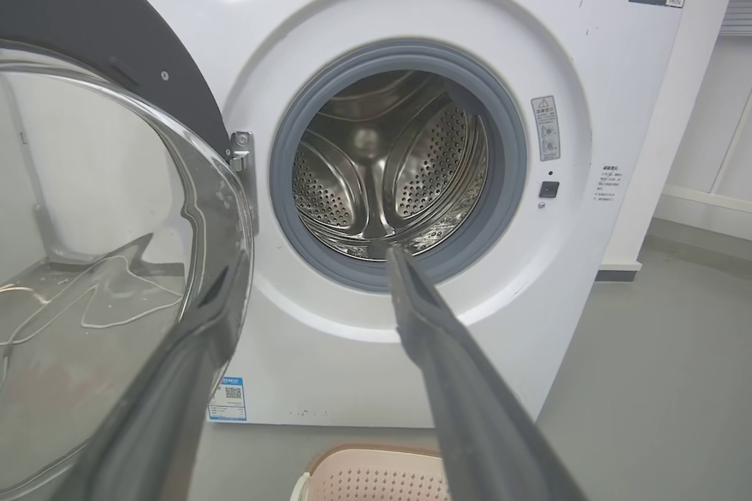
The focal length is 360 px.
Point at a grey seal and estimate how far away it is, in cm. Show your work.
Location: (507, 133)
Opposite edges: (269, 186), (525, 141)
Apparent span = sqrt((525 - 269)**2 + (186 - 141)**2) = 260 px
Actual span ~ 33.7 cm
Depth = focal length * actual span / apparent span = 360 * 33.7 / 260 = 46.7 cm
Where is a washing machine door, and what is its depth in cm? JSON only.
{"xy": [83, 33], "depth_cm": 23.6}
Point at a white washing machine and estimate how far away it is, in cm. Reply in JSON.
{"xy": [581, 290], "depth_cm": 51.5}
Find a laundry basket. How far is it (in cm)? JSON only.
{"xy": [371, 478], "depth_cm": 50.2}
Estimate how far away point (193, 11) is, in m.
0.38
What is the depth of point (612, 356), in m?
0.86
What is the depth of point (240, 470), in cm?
60.0
